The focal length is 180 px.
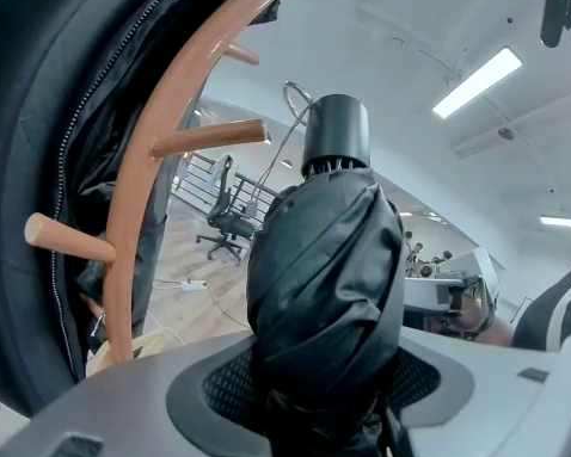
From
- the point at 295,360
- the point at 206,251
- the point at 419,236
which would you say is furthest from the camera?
the point at 419,236

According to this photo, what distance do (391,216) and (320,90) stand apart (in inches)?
142.45

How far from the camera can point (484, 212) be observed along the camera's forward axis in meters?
2.325

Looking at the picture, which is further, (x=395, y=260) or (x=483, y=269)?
(x=483, y=269)

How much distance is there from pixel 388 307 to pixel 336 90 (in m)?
3.596

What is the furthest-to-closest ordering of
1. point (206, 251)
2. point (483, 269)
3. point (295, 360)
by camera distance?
point (206, 251), point (483, 269), point (295, 360)

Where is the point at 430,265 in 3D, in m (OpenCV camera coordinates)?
(0.195, 0.049, 0.192)

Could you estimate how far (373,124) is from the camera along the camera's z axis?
2.654 m

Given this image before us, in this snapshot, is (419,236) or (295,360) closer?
(295,360)

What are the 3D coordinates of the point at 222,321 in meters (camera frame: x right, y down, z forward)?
(-0.505, 0.710, 1.293)

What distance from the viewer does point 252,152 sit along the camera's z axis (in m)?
4.427

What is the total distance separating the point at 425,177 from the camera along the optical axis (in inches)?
103.30

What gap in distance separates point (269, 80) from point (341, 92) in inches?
54.91

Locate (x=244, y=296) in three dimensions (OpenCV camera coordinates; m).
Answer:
(-0.424, 0.671, 1.735)

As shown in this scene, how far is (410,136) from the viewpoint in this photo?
8.208 ft

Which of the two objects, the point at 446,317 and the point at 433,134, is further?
the point at 433,134

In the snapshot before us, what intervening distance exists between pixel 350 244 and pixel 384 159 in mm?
3430

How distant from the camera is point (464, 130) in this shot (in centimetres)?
188.0

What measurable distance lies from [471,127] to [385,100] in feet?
4.853

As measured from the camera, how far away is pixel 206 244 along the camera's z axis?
2.332 m

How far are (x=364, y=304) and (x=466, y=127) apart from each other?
3657mm

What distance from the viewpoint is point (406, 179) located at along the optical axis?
2.761 m

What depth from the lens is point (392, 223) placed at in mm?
78
